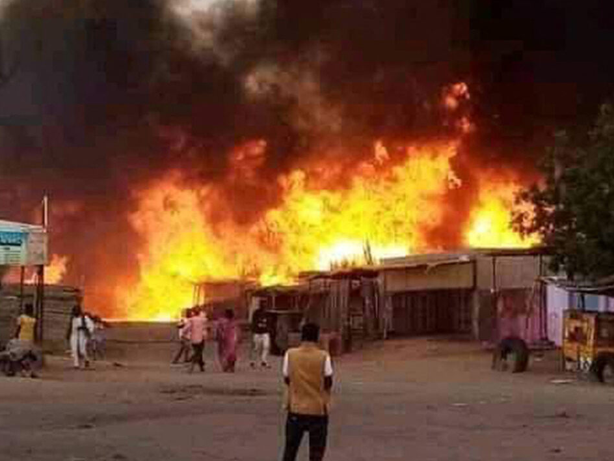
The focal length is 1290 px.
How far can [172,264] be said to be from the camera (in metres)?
48.9

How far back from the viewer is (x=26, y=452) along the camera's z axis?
41.8 feet

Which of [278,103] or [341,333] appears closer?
[341,333]

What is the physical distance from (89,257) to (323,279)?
14.3 m

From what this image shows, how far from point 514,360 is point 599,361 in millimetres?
3775

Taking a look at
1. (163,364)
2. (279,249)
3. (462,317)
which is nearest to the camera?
(163,364)

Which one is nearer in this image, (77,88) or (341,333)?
(341,333)

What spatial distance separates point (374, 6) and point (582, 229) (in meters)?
23.1

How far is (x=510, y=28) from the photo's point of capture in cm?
5062

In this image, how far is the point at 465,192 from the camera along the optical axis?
49.0 meters

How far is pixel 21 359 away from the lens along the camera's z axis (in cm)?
2447

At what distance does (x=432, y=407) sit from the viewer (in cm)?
1921

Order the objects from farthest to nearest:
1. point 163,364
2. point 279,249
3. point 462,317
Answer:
point 279,249
point 462,317
point 163,364

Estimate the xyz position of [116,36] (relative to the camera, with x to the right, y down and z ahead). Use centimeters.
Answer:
(-749, -762, 5061)

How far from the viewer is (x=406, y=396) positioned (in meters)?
21.3

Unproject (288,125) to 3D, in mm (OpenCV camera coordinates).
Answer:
(-727, -4087, 50482)

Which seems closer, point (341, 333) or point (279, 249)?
point (341, 333)

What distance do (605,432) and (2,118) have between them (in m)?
38.7

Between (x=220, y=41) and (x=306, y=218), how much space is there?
812 cm

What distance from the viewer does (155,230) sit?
4953 cm

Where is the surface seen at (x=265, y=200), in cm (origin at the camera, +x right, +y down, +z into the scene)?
(-161, -114, 4957)

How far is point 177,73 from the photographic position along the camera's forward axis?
165 ft

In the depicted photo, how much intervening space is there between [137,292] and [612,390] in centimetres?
2799
